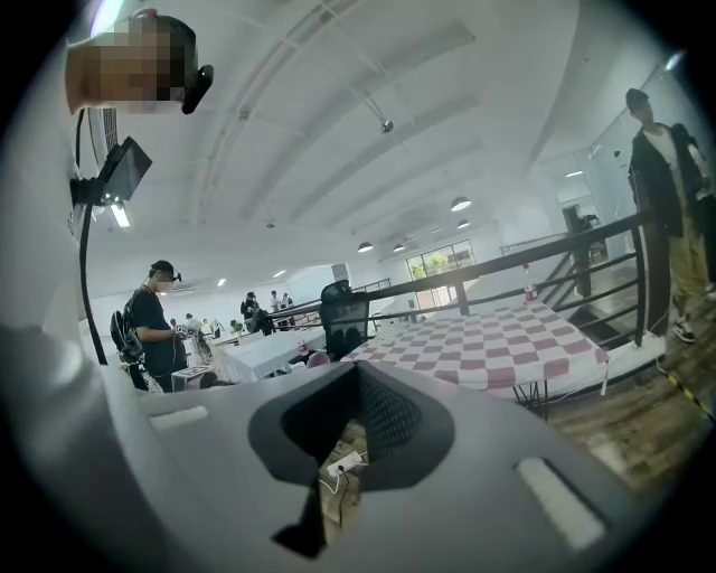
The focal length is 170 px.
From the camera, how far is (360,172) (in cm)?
375.2

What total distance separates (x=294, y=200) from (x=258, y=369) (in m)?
4.244

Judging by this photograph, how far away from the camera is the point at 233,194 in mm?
2998

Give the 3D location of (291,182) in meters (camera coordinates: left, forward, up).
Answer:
(1.539, 3.471, 2.315)

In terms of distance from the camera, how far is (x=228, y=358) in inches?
64.28

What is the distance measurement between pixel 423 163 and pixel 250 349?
523.8cm

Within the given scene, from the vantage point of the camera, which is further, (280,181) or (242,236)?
(242,236)

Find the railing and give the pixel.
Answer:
(651,222)

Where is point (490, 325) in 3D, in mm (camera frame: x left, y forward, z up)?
(-683, 727, -220)

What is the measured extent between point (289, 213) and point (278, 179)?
150.1cm

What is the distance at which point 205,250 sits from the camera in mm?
3762

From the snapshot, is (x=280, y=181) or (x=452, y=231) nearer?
(x=280, y=181)

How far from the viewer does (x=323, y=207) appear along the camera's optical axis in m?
4.716

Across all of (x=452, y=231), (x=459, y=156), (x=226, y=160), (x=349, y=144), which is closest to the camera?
(x=226, y=160)

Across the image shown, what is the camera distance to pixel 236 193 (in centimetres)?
302.5

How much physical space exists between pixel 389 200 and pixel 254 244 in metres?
4.415

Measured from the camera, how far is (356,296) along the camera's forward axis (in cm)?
140.4

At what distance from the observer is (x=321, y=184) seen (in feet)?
12.693
